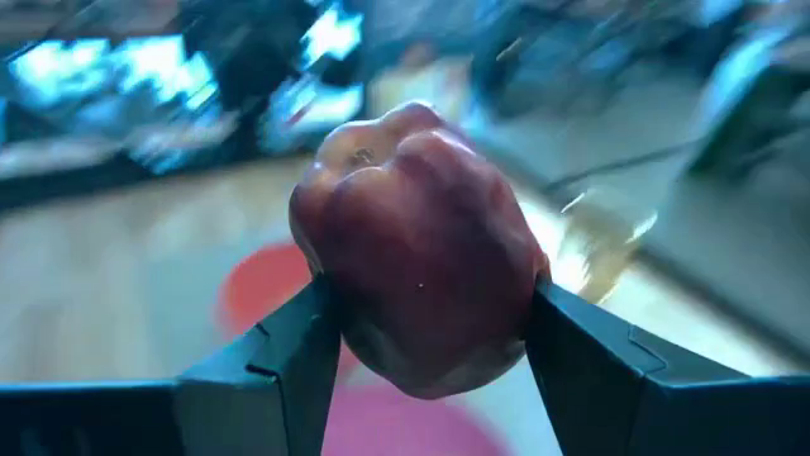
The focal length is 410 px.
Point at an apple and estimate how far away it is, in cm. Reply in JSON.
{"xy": [415, 265], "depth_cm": 8.4}
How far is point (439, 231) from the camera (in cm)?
8.5
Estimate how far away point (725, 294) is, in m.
1.659
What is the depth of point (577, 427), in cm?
7.8
